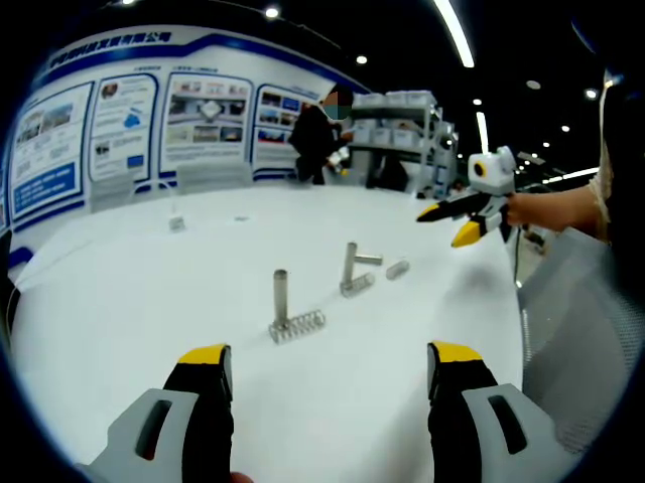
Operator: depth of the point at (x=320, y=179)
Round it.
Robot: Approximately 1.5 metres.
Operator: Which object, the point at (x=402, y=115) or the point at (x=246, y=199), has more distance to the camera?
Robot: The point at (x=402, y=115).
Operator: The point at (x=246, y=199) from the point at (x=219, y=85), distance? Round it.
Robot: Approximately 1.8 metres.
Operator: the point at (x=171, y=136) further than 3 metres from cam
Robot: Nope.
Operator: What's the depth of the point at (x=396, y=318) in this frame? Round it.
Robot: Approximately 0.2 metres.
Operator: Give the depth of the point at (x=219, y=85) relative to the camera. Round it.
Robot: Approximately 1.5 metres.
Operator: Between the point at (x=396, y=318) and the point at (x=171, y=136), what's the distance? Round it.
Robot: Approximately 2.2 metres.
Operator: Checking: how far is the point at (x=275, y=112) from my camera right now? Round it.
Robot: Approximately 2.1 metres.
